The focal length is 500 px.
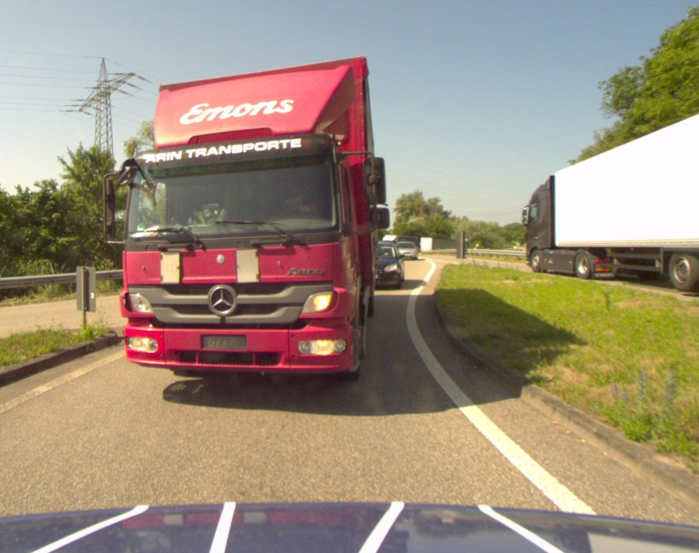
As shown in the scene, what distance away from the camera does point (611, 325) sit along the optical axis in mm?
9394

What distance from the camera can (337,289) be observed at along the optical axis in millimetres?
4309

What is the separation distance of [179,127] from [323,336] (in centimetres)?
262

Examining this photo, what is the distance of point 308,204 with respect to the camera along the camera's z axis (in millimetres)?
5505

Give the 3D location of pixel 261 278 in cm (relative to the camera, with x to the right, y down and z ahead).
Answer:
(-78, 2, 422)

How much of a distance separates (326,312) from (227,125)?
210 centimetres

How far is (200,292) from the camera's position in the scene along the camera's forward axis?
4238 millimetres

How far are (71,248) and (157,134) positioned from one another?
71.4 ft

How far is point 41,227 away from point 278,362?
2543cm

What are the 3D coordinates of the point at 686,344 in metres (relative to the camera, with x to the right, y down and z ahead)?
(4.21, 0.86, 7.82)

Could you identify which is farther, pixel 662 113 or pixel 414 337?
pixel 662 113

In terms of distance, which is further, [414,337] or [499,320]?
[499,320]

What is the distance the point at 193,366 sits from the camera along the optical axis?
4199mm

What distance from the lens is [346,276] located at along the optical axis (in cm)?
467

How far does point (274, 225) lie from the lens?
227 inches

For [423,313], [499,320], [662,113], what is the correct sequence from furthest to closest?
[662,113] > [423,313] > [499,320]

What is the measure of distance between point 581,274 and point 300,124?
1709cm

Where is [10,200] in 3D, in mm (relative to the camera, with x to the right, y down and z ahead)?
(-14428, -3227, 18330)

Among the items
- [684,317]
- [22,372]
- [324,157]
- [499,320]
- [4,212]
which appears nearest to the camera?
[324,157]

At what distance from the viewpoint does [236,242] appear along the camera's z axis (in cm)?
510

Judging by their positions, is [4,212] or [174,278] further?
[4,212]

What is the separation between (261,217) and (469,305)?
7.57m

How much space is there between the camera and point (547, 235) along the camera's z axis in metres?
22.2
